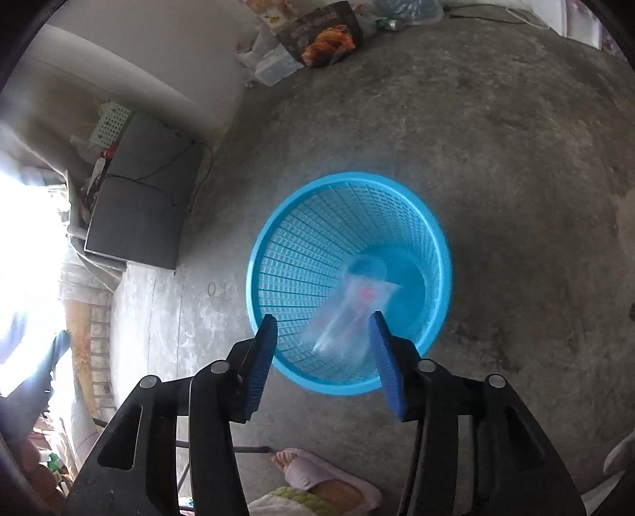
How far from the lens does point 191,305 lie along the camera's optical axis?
770 millimetres

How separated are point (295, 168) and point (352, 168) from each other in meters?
0.175

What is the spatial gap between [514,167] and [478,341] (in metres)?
0.357

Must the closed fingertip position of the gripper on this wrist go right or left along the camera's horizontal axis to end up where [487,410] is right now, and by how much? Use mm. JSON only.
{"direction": "right", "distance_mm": 50}

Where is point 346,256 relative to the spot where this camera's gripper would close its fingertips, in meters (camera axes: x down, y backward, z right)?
(-0.050, -0.320, 0.042)

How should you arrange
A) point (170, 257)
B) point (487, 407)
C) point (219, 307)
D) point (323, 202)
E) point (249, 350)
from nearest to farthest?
point (487, 407), point (249, 350), point (323, 202), point (219, 307), point (170, 257)

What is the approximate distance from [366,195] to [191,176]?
0.884 meters

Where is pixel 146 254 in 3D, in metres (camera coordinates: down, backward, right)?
(-0.035, -0.738, -0.663)

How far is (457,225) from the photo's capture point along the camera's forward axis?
16.11 inches

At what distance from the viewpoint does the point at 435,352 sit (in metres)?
0.387

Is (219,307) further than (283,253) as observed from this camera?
Yes

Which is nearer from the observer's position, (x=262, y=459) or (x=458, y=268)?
(x=458, y=268)

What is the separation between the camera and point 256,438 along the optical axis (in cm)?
52.9

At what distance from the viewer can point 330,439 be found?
439mm

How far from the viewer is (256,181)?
27.87 inches

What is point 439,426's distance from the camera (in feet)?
0.162

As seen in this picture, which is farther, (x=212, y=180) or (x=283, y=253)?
(x=212, y=180)

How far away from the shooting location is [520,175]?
34.9 cm

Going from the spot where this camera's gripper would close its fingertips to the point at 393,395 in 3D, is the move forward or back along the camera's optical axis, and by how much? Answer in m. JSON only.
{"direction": "back", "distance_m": 0.056}

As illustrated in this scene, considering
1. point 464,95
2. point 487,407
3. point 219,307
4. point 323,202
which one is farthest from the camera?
point 219,307

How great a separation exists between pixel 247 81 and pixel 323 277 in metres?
1.069

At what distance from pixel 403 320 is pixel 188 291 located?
0.745 meters

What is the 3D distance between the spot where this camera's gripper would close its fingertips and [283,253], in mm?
259

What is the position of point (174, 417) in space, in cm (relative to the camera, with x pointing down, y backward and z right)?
(5.6, -6.3, -5.4)

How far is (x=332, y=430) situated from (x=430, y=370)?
493 mm

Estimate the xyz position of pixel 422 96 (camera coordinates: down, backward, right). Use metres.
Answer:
(-0.431, -0.479, 0.255)

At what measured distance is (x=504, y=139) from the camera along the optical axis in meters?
0.371
